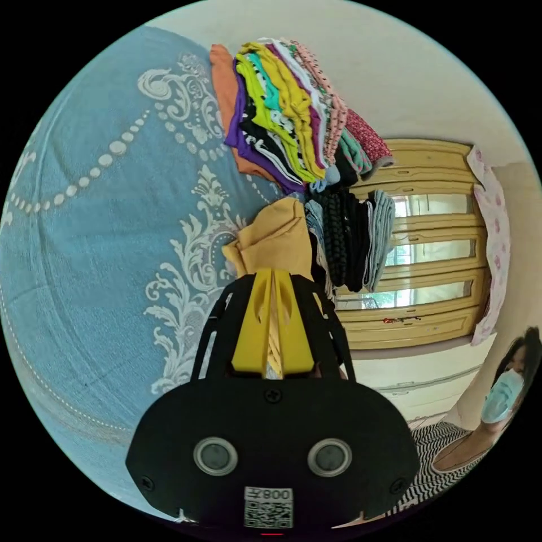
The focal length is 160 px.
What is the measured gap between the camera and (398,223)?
1.29m

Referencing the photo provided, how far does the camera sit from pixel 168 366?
0.604ft

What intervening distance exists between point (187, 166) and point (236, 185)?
160 mm

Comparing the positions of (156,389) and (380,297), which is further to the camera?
(380,297)

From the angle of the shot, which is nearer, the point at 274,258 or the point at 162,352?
the point at 162,352

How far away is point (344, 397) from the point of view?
1.75 inches

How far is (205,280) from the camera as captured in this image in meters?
0.27

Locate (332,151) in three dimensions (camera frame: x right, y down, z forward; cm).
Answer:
(21.4, -44.6, 44.0)

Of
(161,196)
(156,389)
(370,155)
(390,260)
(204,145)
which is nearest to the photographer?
(156,389)

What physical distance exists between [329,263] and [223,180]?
741 millimetres

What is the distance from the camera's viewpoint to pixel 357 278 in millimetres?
845

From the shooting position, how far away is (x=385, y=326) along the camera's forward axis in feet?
5.18

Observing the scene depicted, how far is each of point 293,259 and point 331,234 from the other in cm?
46.7

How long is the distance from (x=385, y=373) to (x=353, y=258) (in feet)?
6.69

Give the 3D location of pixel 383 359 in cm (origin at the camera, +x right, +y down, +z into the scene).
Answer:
(141.0, 106.4, 155.7)

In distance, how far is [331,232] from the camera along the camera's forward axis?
0.85 meters

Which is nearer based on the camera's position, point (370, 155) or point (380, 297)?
point (370, 155)

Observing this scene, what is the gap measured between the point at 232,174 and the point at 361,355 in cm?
233.8

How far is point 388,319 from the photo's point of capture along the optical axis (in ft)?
5.11

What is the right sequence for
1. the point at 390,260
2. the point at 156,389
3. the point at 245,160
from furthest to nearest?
the point at 390,260
the point at 245,160
the point at 156,389

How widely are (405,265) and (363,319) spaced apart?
805mm

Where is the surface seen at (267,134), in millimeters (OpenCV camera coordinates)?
(-12, -373, 319)

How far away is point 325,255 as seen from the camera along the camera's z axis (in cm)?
92.3
